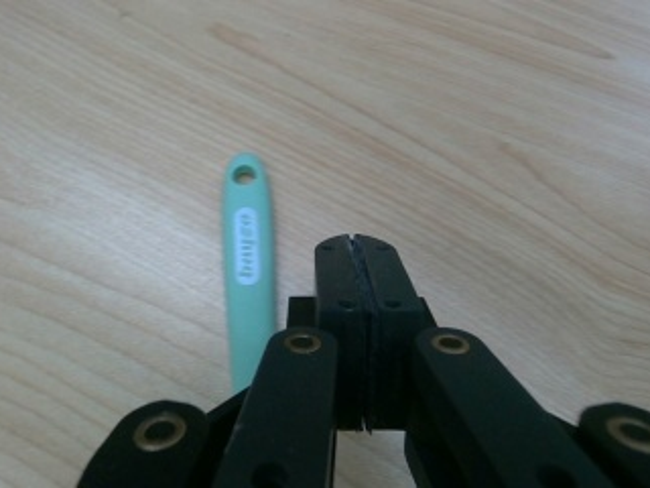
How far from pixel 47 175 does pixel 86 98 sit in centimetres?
3.3

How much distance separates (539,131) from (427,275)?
0.228ft

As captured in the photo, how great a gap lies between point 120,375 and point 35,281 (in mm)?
41

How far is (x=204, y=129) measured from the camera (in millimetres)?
154

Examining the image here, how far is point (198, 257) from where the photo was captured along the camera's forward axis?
0.450ft

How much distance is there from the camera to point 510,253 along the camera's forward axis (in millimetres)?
141

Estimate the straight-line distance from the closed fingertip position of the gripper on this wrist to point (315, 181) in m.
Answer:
0.045

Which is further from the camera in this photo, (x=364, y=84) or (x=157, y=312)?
(x=364, y=84)

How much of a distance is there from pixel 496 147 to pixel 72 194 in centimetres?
14.5

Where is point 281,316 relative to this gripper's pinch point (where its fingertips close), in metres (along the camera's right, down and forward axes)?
(-0.019, 0.015, 0.019)

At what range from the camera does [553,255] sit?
0.141m

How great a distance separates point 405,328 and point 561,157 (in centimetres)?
11.2

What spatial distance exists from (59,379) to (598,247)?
0.551 feet

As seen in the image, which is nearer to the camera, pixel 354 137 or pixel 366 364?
pixel 366 364

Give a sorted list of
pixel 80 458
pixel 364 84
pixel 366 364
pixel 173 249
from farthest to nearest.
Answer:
pixel 364 84, pixel 173 249, pixel 80 458, pixel 366 364

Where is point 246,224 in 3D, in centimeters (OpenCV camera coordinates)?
(-2.4, -0.6, 13.4)

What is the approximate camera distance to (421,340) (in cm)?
7.3

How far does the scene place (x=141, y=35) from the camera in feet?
0.550

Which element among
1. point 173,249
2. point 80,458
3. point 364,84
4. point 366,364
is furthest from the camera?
point 364,84

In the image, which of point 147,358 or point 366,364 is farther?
point 147,358

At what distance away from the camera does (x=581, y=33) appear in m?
0.174

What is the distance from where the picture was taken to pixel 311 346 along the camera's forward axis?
0.072 metres

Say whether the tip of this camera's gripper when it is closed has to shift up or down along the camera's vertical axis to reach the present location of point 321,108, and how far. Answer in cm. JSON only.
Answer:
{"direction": "up", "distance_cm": 5.5}

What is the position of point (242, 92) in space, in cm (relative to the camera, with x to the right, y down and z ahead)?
(-3.0, -5.5, 16.0)

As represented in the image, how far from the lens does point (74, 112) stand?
154mm

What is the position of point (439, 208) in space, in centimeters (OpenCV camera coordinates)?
(3.7, -1.2, 14.6)

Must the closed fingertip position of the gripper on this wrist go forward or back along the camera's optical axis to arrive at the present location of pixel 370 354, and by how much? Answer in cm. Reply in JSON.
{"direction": "back", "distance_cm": 3.4}
